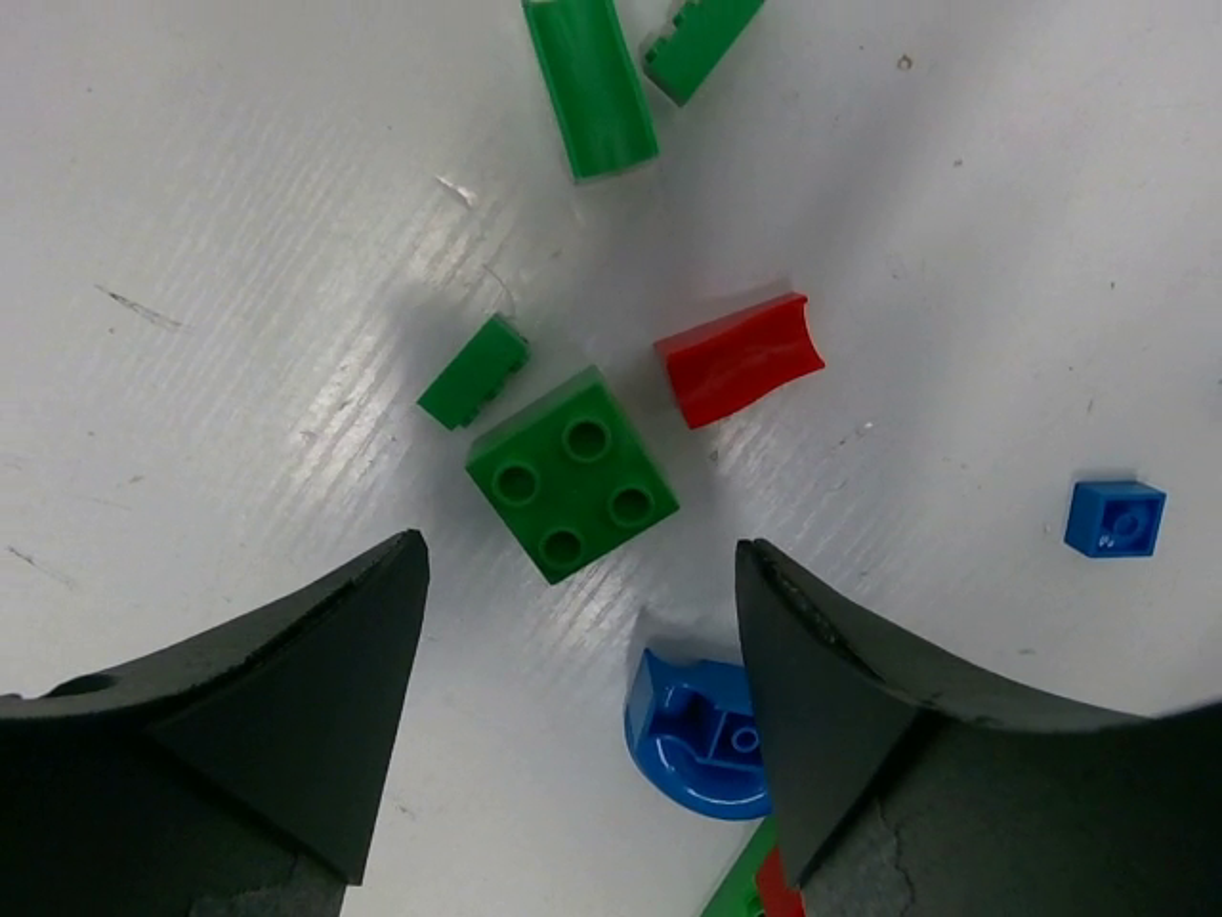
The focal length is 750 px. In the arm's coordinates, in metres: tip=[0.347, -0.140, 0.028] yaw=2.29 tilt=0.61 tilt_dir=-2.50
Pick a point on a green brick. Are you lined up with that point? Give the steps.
Green brick: at (571, 472)
Where the gripper would land if lowered straight down: (578, 552)
Gap right in the picture ≈ -0.002 m
Gap up in the picture ≈ 0.016 m
Picture right, in the arm's axes = (cos(yaw), sin(yaw)) = (cos(2.29), sin(2.29)) = (-0.659, 0.752)
Picture up, in the arm's axes = (-sin(yaw), cos(yaw)) = (-0.752, -0.659)
Move = gap right × picture right + gap up × picture up = -0.002 × (-0.659, 0.752) + 0.016 × (-0.752, -0.659) = (-0.011, -0.012) m
New position = tip + move = (0.347, -0.140) + (-0.011, -0.012) = (0.336, -0.152) m
Distance to move = √((-0.011)² + (-0.012)²) = 0.016 m
Lined up (within 0.02 m)? 0.016 < 0.02, so yes
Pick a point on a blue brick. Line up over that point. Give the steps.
Blue brick: at (1116, 518)
Where the gripper would land if lowered straight down: (578, 552)
Gap right in the picture ≈ 0.123 m
Gap up in the picture ≈ 0.000 m
Picture right, in the arm's axes = (cos(yaw), sin(yaw)) = (cos(2.29), sin(2.29)) = (-0.659, 0.752)
Picture up, in the arm's axes = (-sin(yaw), cos(yaw)) = (-0.752, -0.659)
Move = gap right × picture right + gap up × picture up = 0.123 × (-0.659, 0.752) + 0.000 × (-0.752, -0.659) = (-0.081, 0.092) m
New position = tip + move = (0.347, -0.140) + (-0.081, 0.092) = (0.266, -0.048) m
Distance to move = √((-0.081)² + 0.092²) = 0.123 m
Lined up already (within 0.02 m)? 0.123 ≥ 0.02, so no
